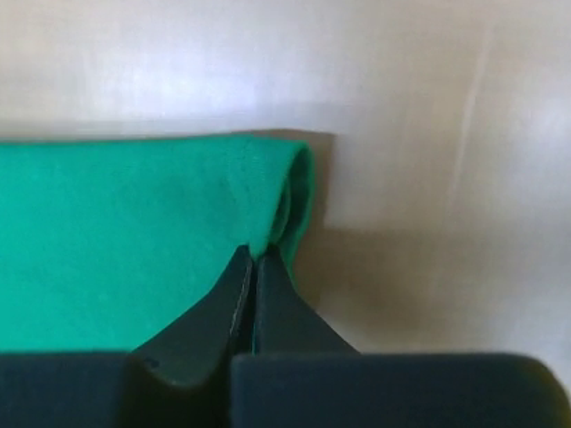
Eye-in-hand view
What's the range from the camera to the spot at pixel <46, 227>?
17.8 centimetres.
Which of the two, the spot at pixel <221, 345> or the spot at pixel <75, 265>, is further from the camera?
The spot at pixel <75, 265>.
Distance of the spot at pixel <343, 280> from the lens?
16.2 centimetres.
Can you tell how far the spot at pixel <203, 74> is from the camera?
16.0 centimetres.
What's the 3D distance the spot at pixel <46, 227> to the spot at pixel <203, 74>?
7.3 centimetres.
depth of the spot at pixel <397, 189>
15.1 centimetres.
